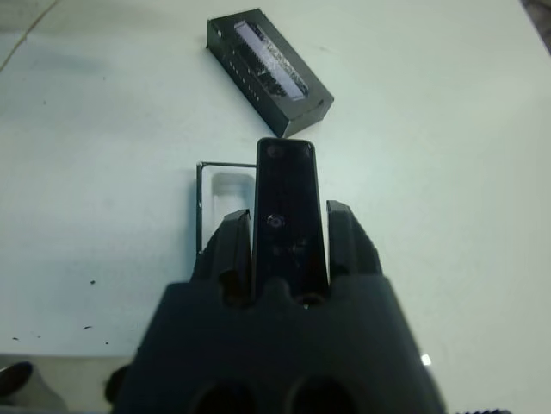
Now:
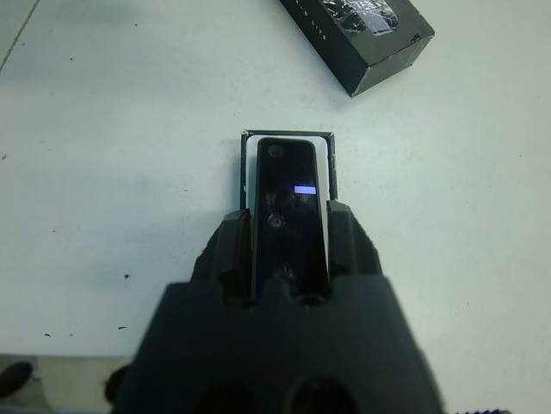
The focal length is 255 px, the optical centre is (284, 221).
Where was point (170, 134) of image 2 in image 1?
[134, 165]
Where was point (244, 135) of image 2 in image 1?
[199, 166]
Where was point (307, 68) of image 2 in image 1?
[246, 119]
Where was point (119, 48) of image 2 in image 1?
[88, 95]
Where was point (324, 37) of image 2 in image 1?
[257, 98]
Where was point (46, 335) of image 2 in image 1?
[14, 338]
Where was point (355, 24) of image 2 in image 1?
[279, 91]
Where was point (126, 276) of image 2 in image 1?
[92, 282]
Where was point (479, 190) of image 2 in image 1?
[373, 207]
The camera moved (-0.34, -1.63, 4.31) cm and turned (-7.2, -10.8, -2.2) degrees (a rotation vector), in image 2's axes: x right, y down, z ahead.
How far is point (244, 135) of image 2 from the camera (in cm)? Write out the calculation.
Match in image 1: (199, 166)
Lens distortion: small
Corrected for the turn = (199, 166) rotated by (7.2, 10.8, 2.2) degrees = (251, 132)
Shift in x = 251 − 244 = 7 px, too small to triangulate
Depth by eye ≈ 13.1 cm
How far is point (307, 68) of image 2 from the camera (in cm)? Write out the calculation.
Match in image 1: (246, 119)
Lens distortion: small
Corrected for the turn = (246, 119) rotated by (7.2, 10.8, 2.2) degrees = (298, 80)
Shift in y = 80 − 68 = 12 px
Pixels from centre = 80 − 221 = -141 px
Depth = (focal length × move down − pixels from centre × move ahead) / shift = (255 × (-1.63) − (-141) × 4.31) / 12 = (-415.65 − (-607.71)) / 12 = 192.06 / 12 = 16.0 cm
